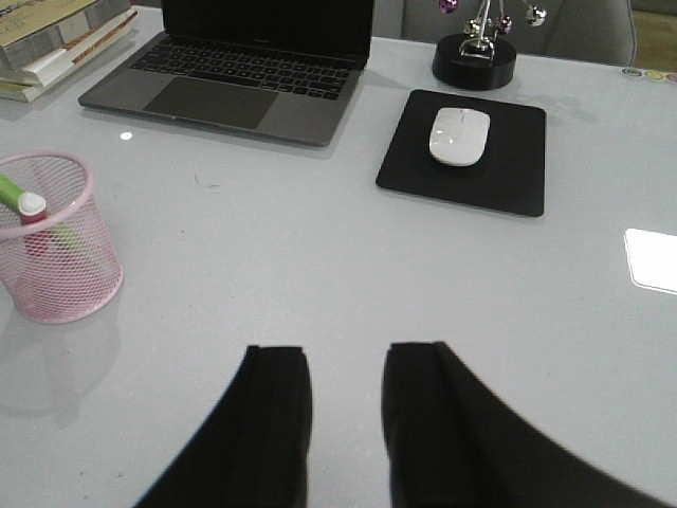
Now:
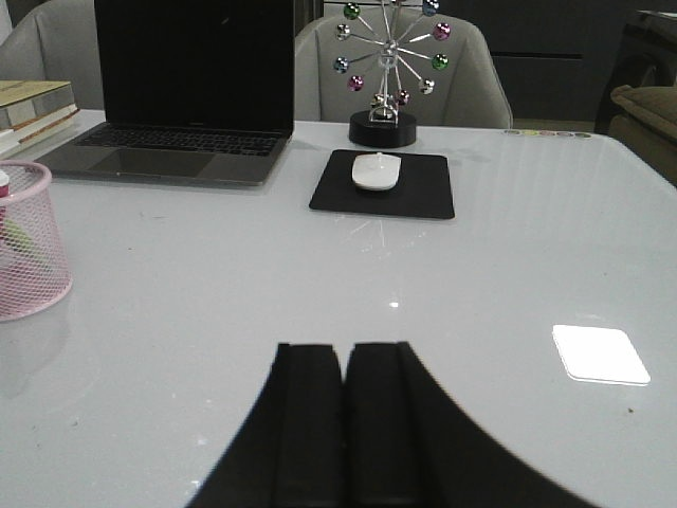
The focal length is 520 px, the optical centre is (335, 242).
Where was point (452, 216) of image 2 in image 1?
[540, 212]
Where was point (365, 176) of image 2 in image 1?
[445, 144]
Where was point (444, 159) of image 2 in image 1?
[543, 114]
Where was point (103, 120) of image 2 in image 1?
[161, 28]
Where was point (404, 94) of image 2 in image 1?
[506, 22]
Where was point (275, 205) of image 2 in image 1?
[339, 176]
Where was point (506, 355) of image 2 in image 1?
[577, 436]
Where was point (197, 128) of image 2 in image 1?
[261, 48]
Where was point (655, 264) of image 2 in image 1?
out of view
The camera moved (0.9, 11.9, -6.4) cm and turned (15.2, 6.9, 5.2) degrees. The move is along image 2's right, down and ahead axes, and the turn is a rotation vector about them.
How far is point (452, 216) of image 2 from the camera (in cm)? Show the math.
Match in image 1: (540, 212)
Lens distortion: small
Without the rotation = (540, 212) rotated by (-15.2, -6.9, -5.2) degrees = (476, 335)
Shift in y = 335 − 216 = 119 px
Pixels from centre = 335 − 242 = 93 px
Depth = (focal length × move down − pixels from centre × move ahead) ÷ shift = (520 × 11.9 − 93 × (-6.4)) ÷ 119 = (6188 − (-595.2)) ÷ 119 = 6783.2 ÷ 119 = 57.0 cm
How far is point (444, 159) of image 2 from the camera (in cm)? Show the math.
Match in image 1: (543, 114)
Lens distortion: small
Without the rotation = (543, 114) rotated by (-15.2, -6.9, -5.2) degrees = (462, 242)
Shift in y = 242 − 159 = 83 px
Pixels from centre = 242 − 242 = 0 px
Depth = (focal length × move down − pixels from centre × move ahead) ÷ shift = (520 × 11.9 − 0 × (-6.4)) ÷ 83 = (6188 − 0) ÷ 83 = 6188 ÷ 83 = 74.6 cm
